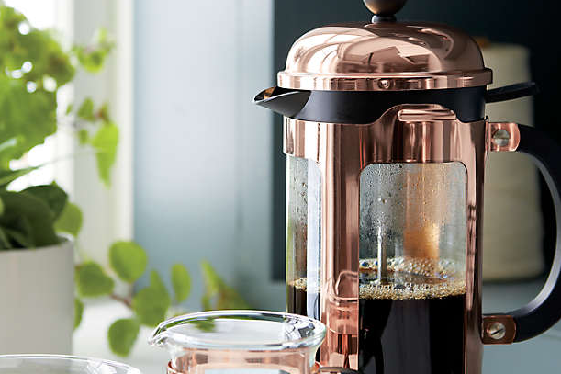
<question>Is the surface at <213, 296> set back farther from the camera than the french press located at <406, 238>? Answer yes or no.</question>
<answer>Yes.</answer>
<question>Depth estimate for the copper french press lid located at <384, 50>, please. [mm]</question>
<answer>~827 millimeters.</answer>
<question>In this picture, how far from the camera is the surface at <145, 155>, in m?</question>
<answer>~1.510 meters.</answer>
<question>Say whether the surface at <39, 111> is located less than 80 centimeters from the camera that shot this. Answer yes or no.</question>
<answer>No.</answer>
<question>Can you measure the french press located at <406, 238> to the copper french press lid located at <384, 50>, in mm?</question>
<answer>~91 millimeters.</answer>
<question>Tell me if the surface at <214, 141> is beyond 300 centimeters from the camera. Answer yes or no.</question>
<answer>No.</answer>
